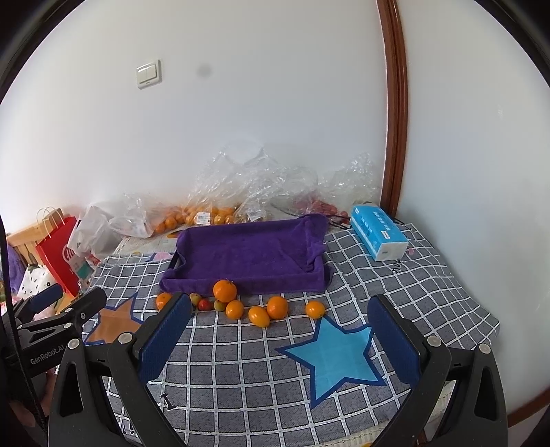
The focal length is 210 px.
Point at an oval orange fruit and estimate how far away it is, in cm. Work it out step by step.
Position in the image: (277, 306)
Edges: (277, 295), (277, 319)
Apparent size = 319 - 295 = 24 px
True size ≈ 4.0 cm
Distance = focal length * true size / apparent size = 210 * 4.0 / 24 = 35.0 cm
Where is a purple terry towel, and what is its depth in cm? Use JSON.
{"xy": [275, 257], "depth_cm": 48.3}
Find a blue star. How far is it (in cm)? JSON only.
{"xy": [335, 356], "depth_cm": 27.8}
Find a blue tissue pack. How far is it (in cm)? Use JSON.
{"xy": [384, 241], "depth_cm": 41.5}
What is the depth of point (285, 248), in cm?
50.2
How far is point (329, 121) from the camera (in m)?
0.588
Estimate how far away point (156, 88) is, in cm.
46.3
